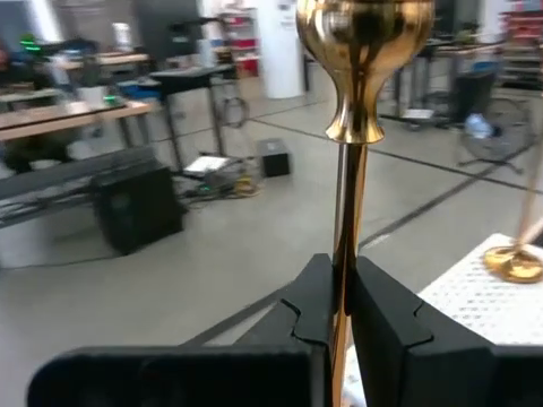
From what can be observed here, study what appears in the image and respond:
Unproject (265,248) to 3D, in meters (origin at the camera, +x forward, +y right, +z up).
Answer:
(2.332, -0.034, -0.283)

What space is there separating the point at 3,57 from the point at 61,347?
2.044 metres

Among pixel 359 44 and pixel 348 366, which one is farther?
pixel 348 366

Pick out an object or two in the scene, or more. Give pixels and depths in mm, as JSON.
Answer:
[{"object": "cup", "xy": [363, 27], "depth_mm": 76}]

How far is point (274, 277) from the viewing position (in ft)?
6.730

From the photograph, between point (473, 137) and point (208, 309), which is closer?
point (208, 309)

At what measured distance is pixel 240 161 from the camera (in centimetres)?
348.9

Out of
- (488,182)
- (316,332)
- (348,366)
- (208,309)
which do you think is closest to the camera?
(316,332)

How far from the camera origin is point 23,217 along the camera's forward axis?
2.568 m

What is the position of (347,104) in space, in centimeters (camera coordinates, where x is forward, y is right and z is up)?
(8.6, 1.8, 2.3)

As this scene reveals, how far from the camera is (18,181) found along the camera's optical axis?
2332 mm

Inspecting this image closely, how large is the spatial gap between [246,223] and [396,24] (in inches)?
102.27

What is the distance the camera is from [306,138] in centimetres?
427.1

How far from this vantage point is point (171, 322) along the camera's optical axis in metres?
1.834

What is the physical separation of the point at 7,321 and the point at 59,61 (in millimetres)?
1618

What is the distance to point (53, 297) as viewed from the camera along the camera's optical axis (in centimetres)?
215.6

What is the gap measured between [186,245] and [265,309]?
0.875 metres

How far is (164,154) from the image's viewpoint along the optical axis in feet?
12.140
